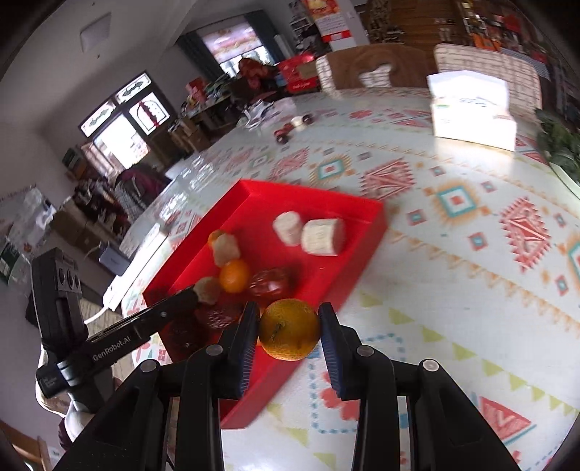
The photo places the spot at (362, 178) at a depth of 0.27 m.
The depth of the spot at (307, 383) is 0.15 m.
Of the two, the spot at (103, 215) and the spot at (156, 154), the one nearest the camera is the spot at (103, 215).
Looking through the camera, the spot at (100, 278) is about 1.57 m away.
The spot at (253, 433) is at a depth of 0.14 m.
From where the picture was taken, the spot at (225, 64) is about 3.99 m away.
